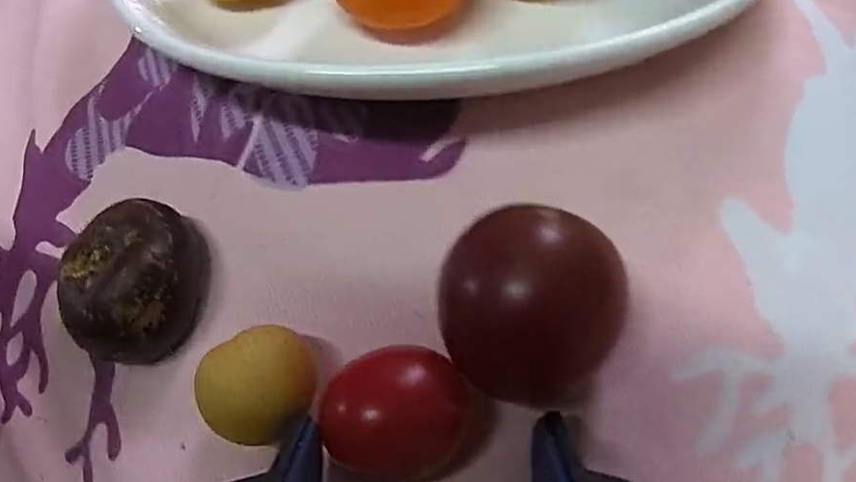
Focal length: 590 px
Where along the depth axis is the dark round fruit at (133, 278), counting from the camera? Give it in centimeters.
12.9 cm.
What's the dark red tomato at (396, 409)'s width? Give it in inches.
1.1 in.
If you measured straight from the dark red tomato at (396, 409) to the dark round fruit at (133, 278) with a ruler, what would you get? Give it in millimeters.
71 mm.
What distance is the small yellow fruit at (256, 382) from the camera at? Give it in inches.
4.7 in.
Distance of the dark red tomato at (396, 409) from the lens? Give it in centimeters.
10.9 cm.
